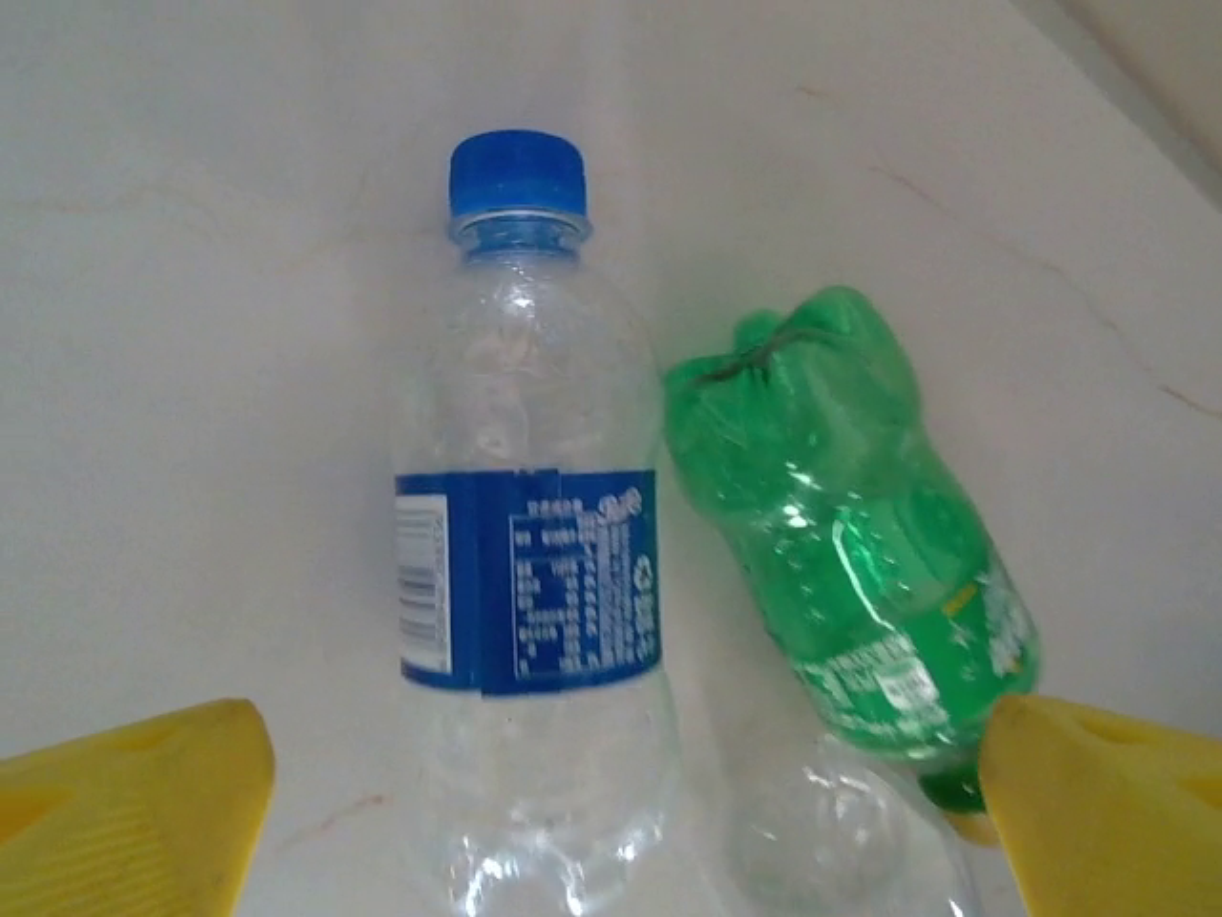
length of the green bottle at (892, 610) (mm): 139
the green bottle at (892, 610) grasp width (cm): 5.6
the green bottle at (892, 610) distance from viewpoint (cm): 16.6
